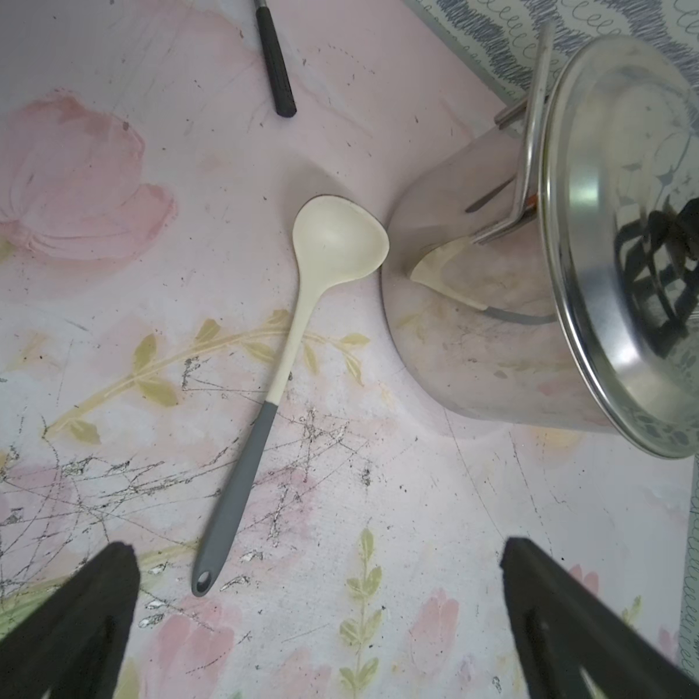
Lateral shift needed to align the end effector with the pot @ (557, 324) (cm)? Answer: Right 13.3 cm
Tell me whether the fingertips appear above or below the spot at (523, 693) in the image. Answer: Above
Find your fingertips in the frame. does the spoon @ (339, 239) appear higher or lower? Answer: Higher
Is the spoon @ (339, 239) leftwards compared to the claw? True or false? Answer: False
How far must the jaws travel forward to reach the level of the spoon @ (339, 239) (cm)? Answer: 26.7 cm
